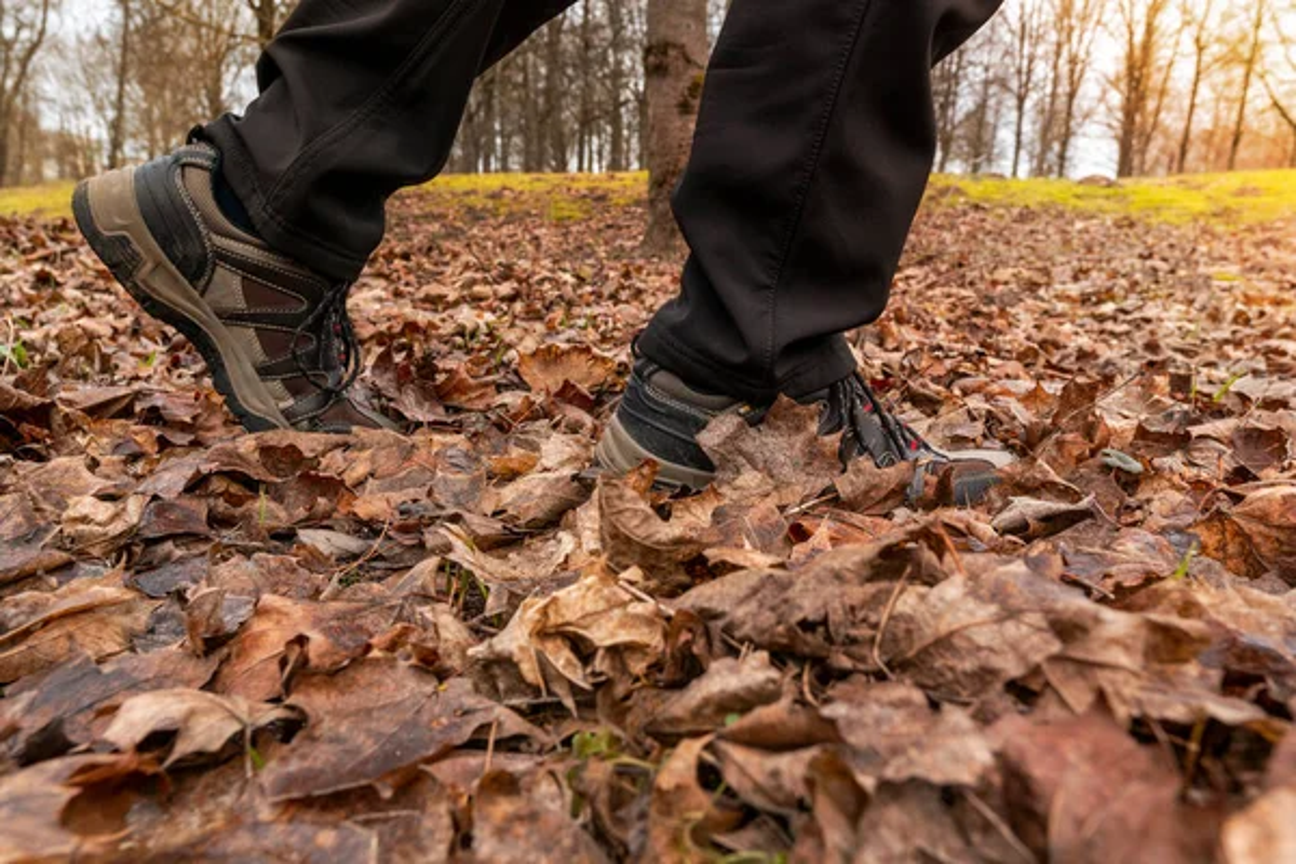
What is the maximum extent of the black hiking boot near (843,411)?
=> 25.9 cm
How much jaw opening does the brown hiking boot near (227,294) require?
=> 8.9 cm
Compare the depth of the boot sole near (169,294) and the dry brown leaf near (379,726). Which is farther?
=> The boot sole
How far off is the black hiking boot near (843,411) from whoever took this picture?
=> 78.3 cm
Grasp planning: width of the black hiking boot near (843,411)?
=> 9.2 cm
